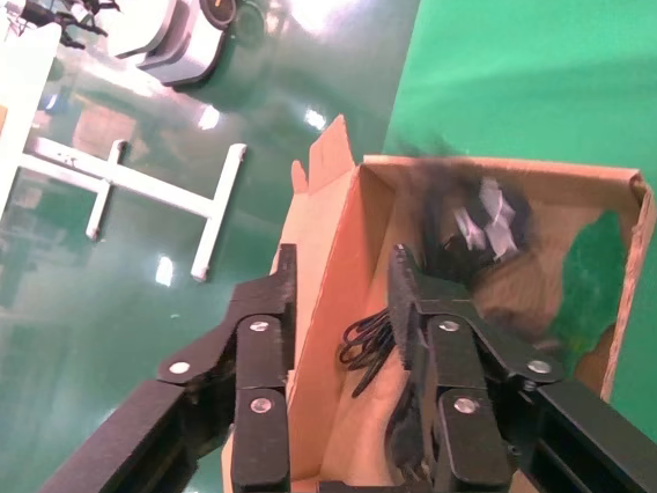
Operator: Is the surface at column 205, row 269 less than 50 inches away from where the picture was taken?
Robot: No.
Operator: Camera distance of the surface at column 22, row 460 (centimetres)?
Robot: Around 225.0 centimetres.
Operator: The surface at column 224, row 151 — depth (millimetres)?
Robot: Around 1906 millimetres.
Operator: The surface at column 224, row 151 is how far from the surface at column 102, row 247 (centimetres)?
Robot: Around 83.5 centimetres.
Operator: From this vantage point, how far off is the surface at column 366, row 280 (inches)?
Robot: Around 15.2 inches.
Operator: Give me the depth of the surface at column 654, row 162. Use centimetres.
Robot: Around 29.0 centimetres.
